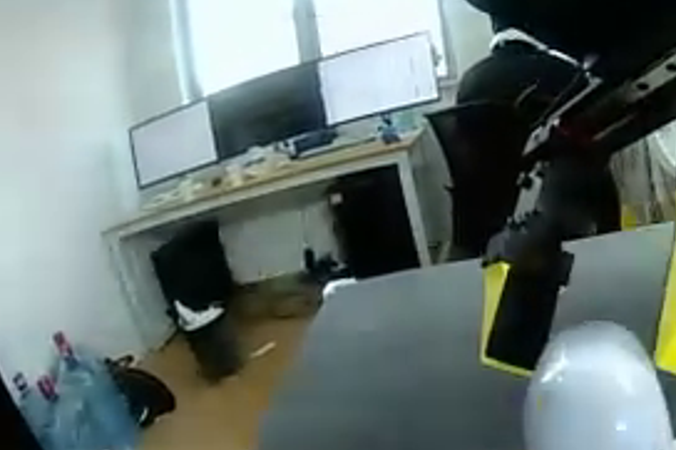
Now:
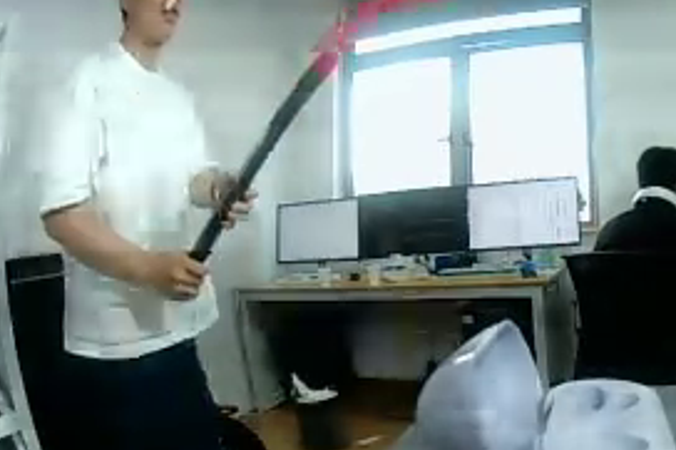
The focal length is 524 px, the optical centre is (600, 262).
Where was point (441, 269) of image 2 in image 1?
[301, 152]
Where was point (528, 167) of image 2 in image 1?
[378, 30]
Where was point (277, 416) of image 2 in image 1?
[171, 352]
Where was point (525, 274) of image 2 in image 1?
[388, 140]
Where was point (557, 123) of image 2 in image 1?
out of view
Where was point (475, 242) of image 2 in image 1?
[332, 117]
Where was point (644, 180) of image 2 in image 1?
[500, 24]
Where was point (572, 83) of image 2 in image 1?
out of view
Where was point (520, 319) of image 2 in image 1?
[390, 188]
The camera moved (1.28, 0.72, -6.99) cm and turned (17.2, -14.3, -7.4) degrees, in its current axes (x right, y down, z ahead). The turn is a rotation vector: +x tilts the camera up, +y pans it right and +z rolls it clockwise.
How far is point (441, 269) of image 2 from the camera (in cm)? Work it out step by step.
Same point in image 1: (301, 152)
Lens distortion: too large to triangulate
Estimated depth: about 245.2 cm
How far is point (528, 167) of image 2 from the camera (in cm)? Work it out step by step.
Same point in image 1: (378, 30)
Lens distortion: too large to triangulate
Estimated depth: about 298.7 cm
